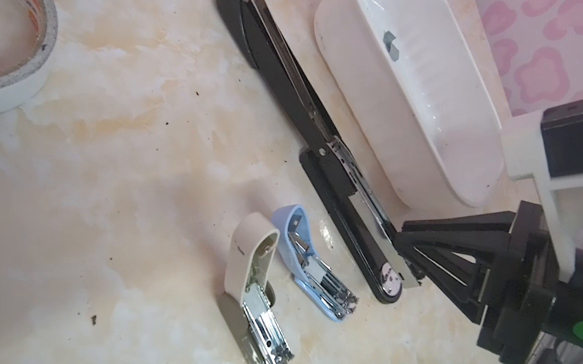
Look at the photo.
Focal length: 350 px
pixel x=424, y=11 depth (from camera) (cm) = 41.0
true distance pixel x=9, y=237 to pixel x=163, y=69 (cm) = 13.2
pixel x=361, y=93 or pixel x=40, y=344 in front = pixel x=40, y=344
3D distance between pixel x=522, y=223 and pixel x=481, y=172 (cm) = 15.8
